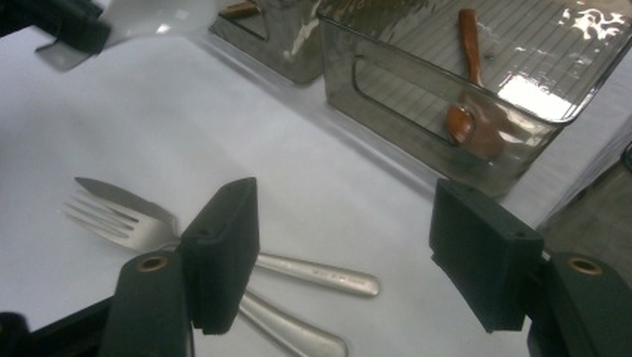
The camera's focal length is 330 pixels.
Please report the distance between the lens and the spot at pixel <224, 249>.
From the lens, the spot at pixel <224, 249> is about 2.7 inches away.
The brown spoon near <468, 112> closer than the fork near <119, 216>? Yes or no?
yes
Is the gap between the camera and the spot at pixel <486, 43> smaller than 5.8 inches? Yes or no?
no
